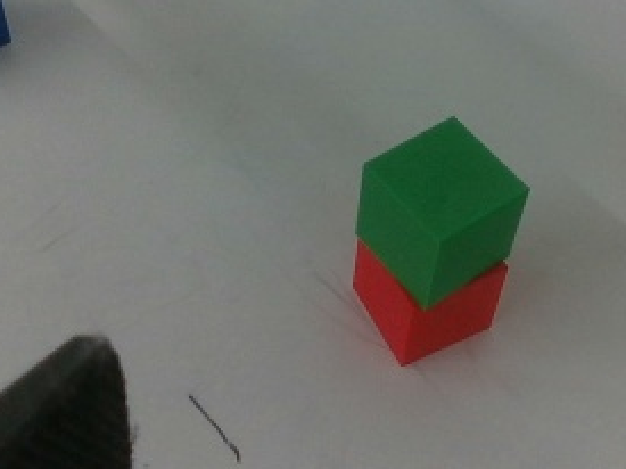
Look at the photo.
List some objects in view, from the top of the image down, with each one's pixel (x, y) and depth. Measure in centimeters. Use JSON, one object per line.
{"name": "green cube", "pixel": [438, 208], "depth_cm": 41.5}
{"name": "red cube", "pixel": [410, 333], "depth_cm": 45.7}

